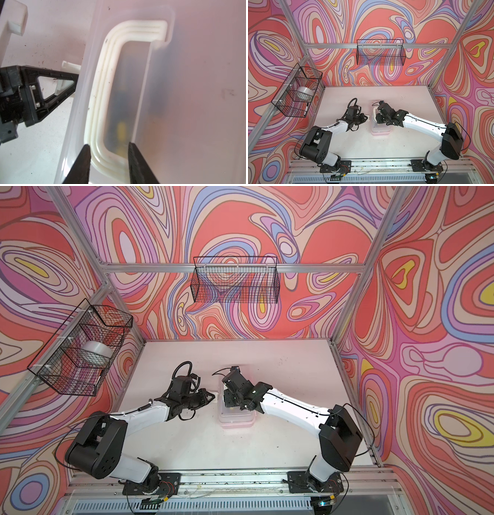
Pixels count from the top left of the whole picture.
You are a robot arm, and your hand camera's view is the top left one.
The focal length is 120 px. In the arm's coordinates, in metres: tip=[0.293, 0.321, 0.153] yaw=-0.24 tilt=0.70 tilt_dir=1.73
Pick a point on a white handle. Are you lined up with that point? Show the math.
White handle: at (103, 77)
Going straight down, the gripper lands at: (113, 142)
Gap right in the picture ≈ -0.006 m
Gap up in the picture ≈ 0.056 m
Picture right, in the arm's axes = (cos(yaw), sin(yaw)) = (cos(-0.24), sin(-0.24)) = (0.971, -0.238)
Picture up, in the arm's axes = (-sin(yaw), cos(yaw)) = (0.238, 0.971)
Move = gap right × picture right + gap up × picture up = -0.006 × (0.971, -0.238) + 0.056 × (0.238, 0.971) = (0.008, 0.056) m
Goal = tip + move = (0.293, 0.321) + (0.008, 0.056) = (0.301, 0.377) m
Distance to move = √(0.008² + 0.056²) = 0.057 m
Lined up (within 0.02 m)? 0.057 ≥ 0.02, so no
